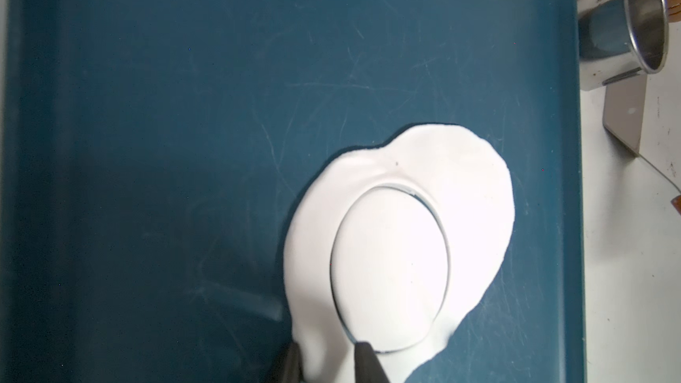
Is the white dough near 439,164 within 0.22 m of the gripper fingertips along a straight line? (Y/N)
Y

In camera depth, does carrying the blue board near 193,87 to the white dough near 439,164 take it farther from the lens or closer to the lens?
Farther

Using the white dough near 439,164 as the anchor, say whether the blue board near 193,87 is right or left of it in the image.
Left

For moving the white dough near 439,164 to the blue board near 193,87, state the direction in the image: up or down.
Up

